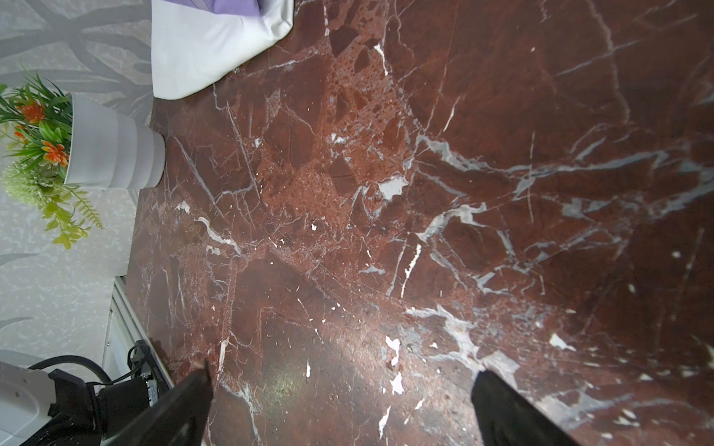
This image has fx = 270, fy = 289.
depth at the spot at (55, 325): 511 mm
depth at the spot at (366, 433): 187 mm
camera-to-spot at (173, 320) distance: 380 mm
nearest pick (the spot at (193, 322), the spot at (165, 212)): the spot at (193, 322)
